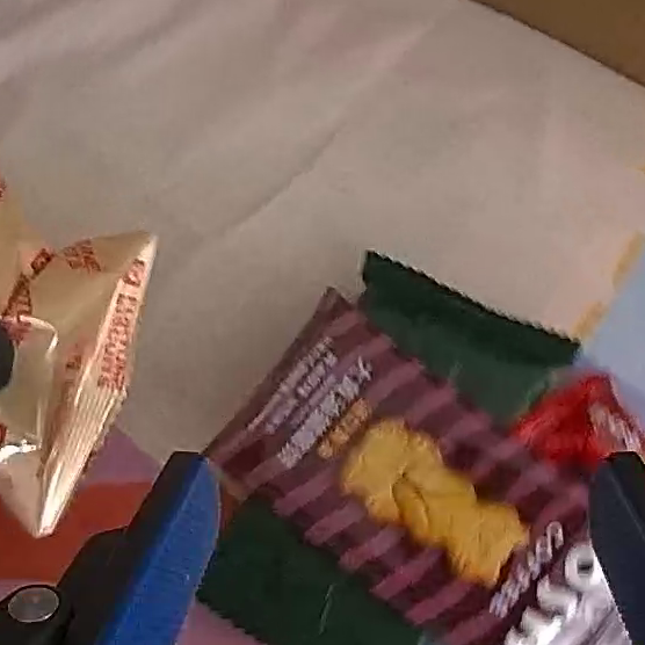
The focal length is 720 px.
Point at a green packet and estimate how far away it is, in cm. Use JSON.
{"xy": [499, 359], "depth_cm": 15.4}
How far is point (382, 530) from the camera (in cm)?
13.1
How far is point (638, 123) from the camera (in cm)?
19.7
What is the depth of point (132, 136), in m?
0.20
